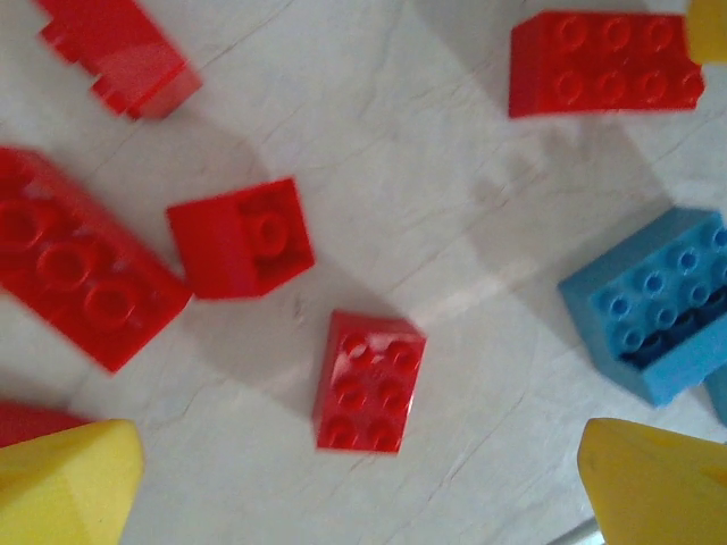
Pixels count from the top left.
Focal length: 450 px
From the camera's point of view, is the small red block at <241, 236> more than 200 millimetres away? No
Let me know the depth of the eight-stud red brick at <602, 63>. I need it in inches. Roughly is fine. 6 inches from the camera.
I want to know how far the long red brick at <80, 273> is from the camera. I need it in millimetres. About 128 millimetres from the camera.
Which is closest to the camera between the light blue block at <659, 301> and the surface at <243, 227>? The surface at <243, 227> is closer.
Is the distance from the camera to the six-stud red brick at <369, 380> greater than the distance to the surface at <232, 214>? Yes
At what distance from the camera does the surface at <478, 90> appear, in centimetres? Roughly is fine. Maybe 16 centimetres.
